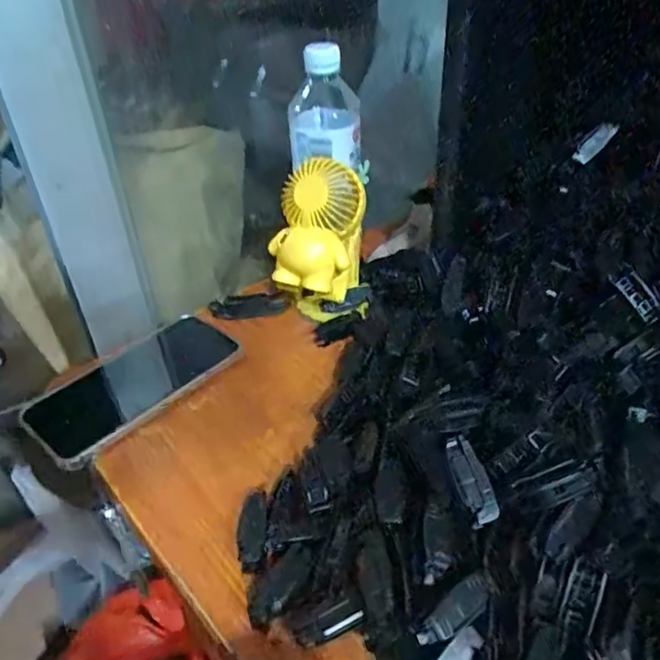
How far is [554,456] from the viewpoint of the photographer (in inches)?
12.43

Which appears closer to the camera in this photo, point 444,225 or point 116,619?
point 444,225

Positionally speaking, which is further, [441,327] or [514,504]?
[441,327]

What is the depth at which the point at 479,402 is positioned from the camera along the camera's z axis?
360 mm

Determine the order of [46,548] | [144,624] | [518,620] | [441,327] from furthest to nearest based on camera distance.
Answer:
[46,548], [144,624], [441,327], [518,620]

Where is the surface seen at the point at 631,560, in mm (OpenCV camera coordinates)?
(149, 114, 289)

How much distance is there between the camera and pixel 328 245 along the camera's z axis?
491mm

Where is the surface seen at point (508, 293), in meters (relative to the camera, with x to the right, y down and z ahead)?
(0.135, -0.028, 0.440)

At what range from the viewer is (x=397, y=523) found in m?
0.329

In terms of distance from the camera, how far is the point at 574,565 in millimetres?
295

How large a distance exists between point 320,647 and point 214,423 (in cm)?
18.5

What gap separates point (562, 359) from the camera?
0.376 m

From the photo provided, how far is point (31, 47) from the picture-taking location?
48.5 cm

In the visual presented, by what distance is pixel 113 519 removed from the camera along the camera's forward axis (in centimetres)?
45.2

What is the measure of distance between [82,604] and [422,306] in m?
0.804

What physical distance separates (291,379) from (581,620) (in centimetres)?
27.1

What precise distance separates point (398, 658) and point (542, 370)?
186 millimetres

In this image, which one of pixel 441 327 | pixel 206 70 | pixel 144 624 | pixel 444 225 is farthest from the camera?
pixel 144 624

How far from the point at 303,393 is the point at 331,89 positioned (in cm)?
31.3

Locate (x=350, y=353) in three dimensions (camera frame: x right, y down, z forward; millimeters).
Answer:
(18, 20, 496)

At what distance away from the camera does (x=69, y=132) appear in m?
0.632

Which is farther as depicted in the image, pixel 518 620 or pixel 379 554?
pixel 379 554

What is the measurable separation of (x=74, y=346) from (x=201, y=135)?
33.8 cm
